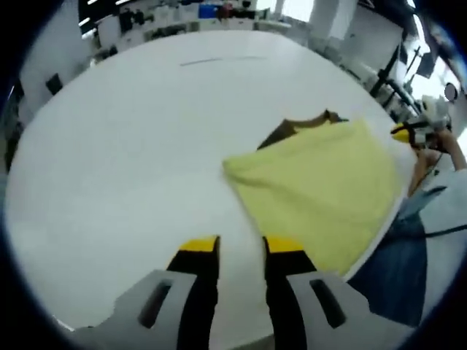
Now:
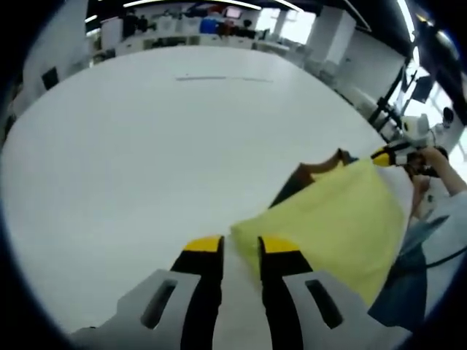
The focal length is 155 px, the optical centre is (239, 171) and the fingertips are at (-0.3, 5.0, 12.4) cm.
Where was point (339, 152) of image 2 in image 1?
[326, 112]
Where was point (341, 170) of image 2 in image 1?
[328, 127]
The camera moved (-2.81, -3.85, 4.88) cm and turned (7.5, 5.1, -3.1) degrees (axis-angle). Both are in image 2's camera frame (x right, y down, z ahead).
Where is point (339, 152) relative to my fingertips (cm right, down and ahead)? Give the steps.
In image 1: (326, 112)
Lens distortion: large, but it has little effect on this depth
With the camera's turn undone = (326, 112) rotated by (-7.5, -5.1, 3.1) degrees = (308, 140)
Shift in x = 308 - 339 = -31 px
Pixels from centre = 308 - 239 = 69 px
Depth = (focal length * move right - pixels from centre * move ahead) / shift = (155 * (-2.81) - 69 * 4.88) / (-31) = (-435.55 - 336.72) / (-31) = -772.27 / (-31) = 24.9 cm
Right of the camera: about 19.1 cm
Down from the camera: about -3.7 cm
From the fingertips = (right, down, depth) - fingertips = (19.1, -3.7, 24.9) - (-0.3, 5.0, 12.4) = (19.4, -8.7, 12.5) cm
Between the fingers? no
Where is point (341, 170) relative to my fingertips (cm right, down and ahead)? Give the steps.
In image 1: (328, 127)
Lens distortion: too large to triangulate
Estimated depth: about 21.8 cm
Right of the camera: about 17.1 cm
Down from the camera: about -0.2 cm
From the fingertips = (right, down, depth) - fingertips = (17.1, -0.2, 21.8) - (-0.3, 5.0, 12.4) = (17.4, -5.2, 9.4) cm
Between the fingers? no
